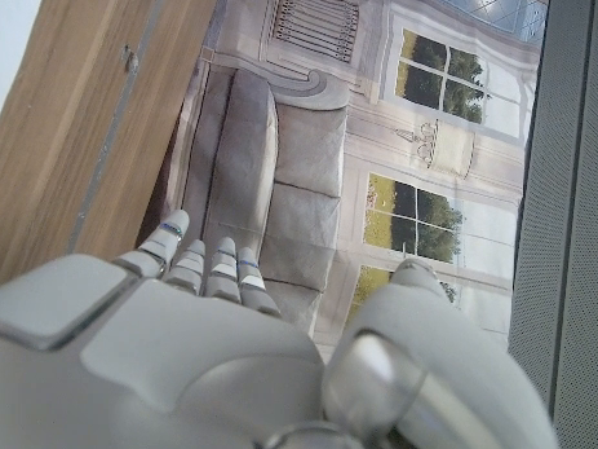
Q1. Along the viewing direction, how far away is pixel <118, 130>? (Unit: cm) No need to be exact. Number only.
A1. 30

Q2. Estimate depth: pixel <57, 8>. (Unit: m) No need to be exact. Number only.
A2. 0.17

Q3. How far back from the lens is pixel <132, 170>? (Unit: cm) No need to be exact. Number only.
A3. 38

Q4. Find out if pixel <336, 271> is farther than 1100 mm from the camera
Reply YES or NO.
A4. NO

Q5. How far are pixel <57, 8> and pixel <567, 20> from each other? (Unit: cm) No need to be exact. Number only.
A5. 224

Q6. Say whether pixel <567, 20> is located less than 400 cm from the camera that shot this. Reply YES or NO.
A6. YES

